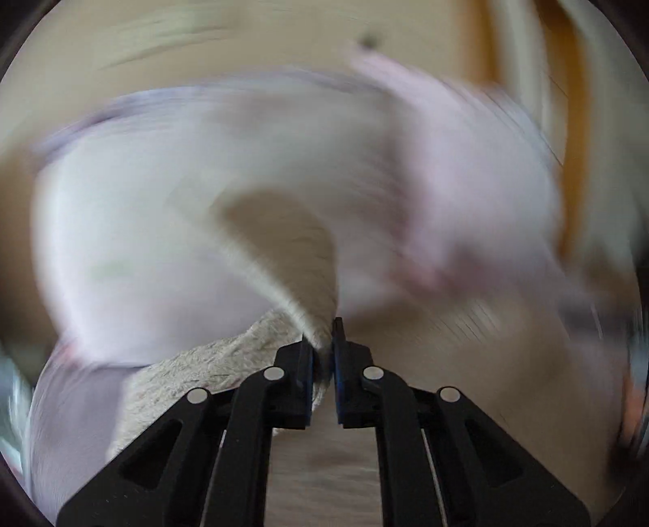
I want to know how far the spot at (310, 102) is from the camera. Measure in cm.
25.0 cm
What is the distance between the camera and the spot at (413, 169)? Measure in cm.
34.9 cm
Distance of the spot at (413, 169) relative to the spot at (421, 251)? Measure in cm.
13.0 cm
